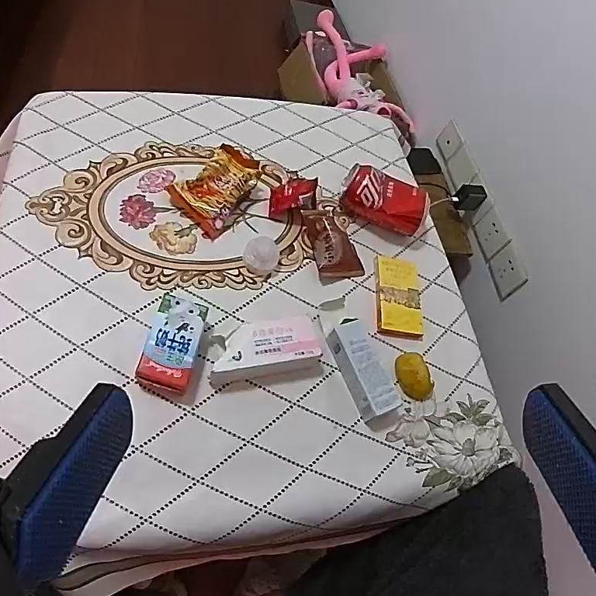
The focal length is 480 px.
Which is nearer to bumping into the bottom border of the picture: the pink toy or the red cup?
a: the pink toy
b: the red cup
b
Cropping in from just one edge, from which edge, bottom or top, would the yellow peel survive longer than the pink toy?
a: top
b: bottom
a
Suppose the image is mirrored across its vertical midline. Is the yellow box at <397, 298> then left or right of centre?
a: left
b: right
a
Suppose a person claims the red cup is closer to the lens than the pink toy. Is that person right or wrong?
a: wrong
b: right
b
